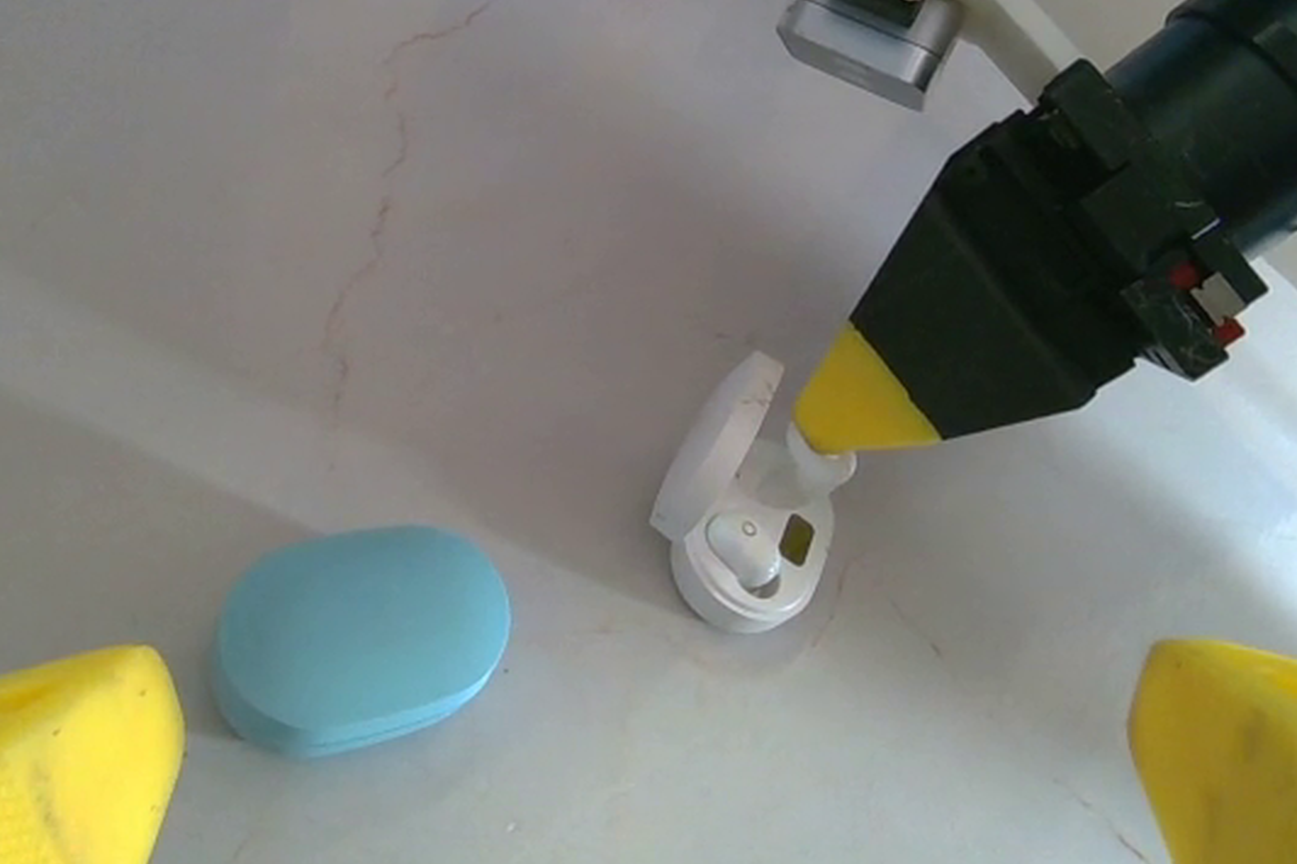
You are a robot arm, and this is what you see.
Question: To find the blue charging case at (356, 636) in a copy of this photo rotated 180 degrees, should you look on the right or left?
Answer: Right.

Question: Suppose the arm on whichever side of the frame is closer handles the blue charging case at (356, 636). Is that the left-side arm?
Answer: Yes.

